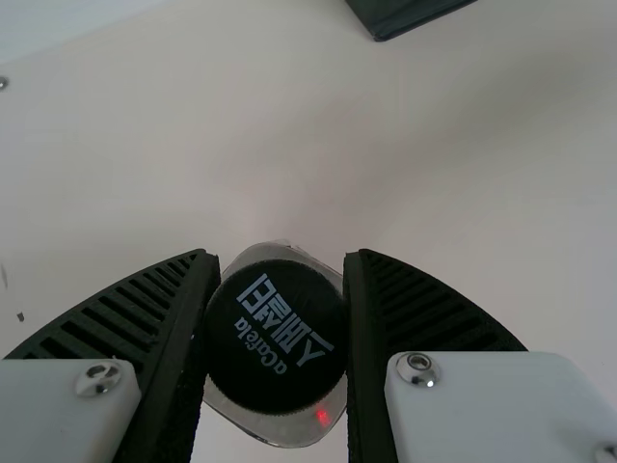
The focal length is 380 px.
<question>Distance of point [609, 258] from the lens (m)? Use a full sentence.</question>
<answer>Looking through the camera, point [609, 258] is about 0.290 m away.</answer>
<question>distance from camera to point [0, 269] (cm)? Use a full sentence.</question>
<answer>The distance between the lens and point [0, 269] is 27.5 cm.</answer>
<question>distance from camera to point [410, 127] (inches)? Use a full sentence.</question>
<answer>The camera is separated from point [410, 127] by 12.6 in.</answer>
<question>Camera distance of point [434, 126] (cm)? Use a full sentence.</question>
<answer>Seen from the camera, point [434, 126] lies at a depth of 32.2 cm.</answer>
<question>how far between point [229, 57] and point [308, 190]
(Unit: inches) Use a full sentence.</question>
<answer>Point [229, 57] and point [308, 190] sit about 5.8 in from each other.</answer>
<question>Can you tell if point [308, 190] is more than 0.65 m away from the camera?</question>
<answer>No.</answer>
